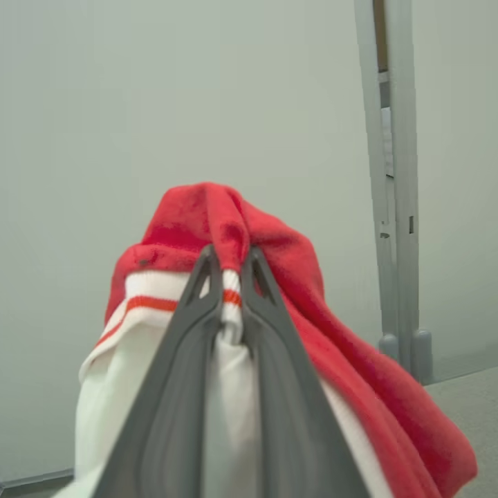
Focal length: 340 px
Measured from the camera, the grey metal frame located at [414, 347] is 0.70m away.
